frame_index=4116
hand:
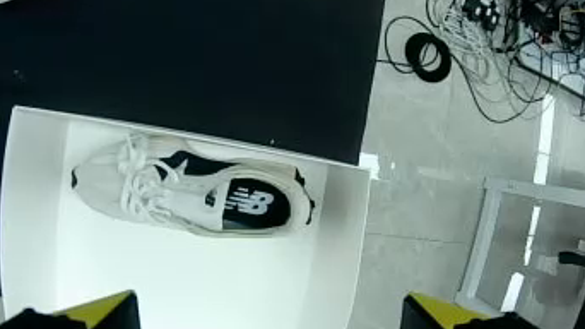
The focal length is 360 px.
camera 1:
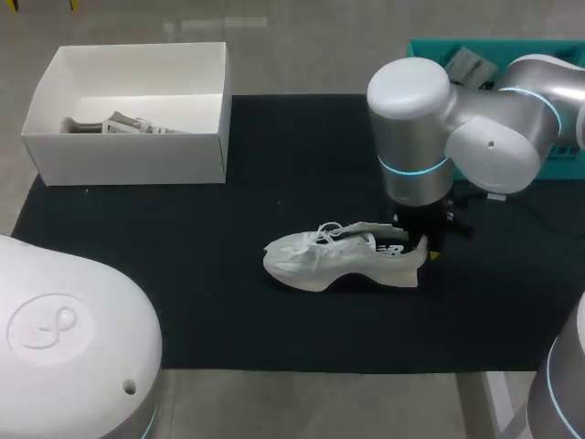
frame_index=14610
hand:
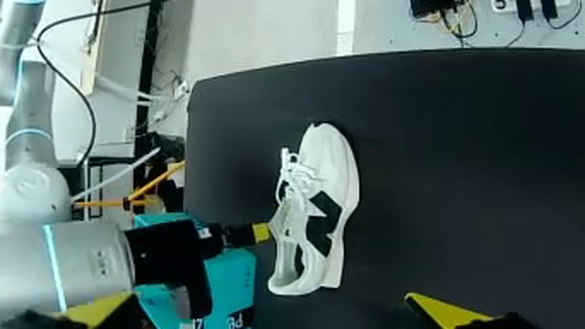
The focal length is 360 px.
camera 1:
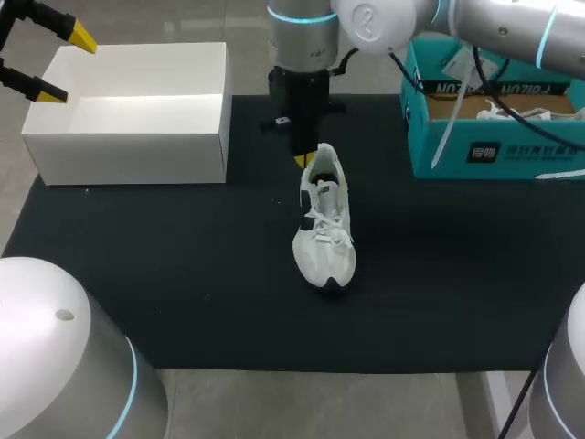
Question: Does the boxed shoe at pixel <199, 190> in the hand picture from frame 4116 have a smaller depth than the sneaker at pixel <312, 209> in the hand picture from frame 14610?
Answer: Yes.

